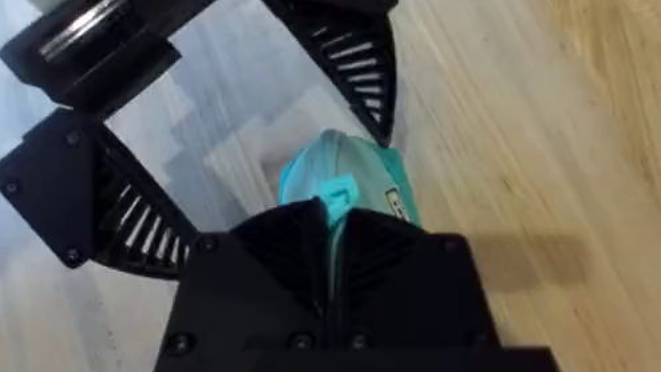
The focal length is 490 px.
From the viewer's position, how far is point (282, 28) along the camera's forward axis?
0.351m

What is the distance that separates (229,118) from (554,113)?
222 millimetres

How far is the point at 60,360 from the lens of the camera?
33.4 cm

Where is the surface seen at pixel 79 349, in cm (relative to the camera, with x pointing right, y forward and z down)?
(-17.0, 33.4, 11.1)

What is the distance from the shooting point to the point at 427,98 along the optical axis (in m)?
0.335

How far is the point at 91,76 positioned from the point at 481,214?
241 mm

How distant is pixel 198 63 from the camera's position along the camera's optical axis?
35.3 cm

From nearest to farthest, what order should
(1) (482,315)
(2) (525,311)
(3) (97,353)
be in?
(1) (482,315), (2) (525,311), (3) (97,353)

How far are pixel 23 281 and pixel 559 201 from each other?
0.369 meters

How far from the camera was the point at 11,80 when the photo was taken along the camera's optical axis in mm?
364

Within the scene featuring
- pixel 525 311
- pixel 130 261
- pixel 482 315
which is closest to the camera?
pixel 482 315

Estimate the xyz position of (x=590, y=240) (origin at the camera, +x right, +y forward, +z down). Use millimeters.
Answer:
(165, 314, 34)

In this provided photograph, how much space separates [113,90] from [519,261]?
256mm

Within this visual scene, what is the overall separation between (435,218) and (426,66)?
0.347 feet

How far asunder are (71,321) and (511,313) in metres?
0.293

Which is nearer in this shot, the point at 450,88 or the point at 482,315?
the point at 482,315

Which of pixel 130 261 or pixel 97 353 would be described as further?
pixel 97 353

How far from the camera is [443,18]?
34.1 cm

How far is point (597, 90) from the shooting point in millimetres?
326

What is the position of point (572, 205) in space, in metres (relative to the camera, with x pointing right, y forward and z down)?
(0.156, 0.318, 0.012)

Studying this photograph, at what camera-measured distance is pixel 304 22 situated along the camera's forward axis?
0.676ft

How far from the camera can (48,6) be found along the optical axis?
17.4 cm
